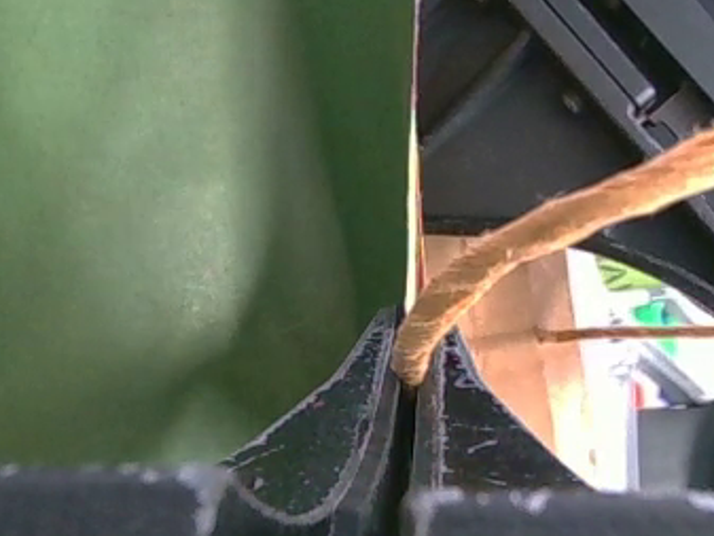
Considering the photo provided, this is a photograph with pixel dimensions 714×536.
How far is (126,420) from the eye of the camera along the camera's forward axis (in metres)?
0.142

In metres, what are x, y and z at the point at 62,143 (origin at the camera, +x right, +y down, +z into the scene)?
(-0.047, -0.020, 0.140)

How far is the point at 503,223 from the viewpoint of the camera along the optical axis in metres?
0.174

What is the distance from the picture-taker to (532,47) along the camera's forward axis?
6.48 inches

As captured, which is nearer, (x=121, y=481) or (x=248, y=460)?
(x=121, y=481)

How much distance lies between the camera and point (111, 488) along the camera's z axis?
3.6 centimetres

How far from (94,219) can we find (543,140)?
88mm

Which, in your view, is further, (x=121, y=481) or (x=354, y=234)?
(x=354, y=234)

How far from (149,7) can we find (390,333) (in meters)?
0.078

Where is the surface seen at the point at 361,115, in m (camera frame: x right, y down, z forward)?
(0.001, -0.030, 0.165)

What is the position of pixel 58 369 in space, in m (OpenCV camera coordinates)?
(-0.046, 0.016, 0.134)

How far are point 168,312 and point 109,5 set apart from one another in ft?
0.180

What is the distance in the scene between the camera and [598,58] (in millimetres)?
156

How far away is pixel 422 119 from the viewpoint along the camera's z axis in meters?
0.177

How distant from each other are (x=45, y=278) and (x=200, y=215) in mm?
33

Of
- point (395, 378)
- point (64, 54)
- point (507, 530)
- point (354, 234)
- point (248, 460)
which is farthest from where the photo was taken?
point (354, 234)

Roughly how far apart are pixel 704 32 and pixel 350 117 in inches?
2.78

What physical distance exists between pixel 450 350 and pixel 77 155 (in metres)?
0.070

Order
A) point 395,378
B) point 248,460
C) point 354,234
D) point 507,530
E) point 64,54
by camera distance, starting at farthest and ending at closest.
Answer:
point 354,234 → point 64,54 → point 395,378 → point 248,460 → point 507,530

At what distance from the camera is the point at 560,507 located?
3.3 cm

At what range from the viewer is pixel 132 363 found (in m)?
0.144

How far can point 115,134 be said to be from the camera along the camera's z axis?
0.148m

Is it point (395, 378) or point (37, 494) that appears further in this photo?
point (395, 378)
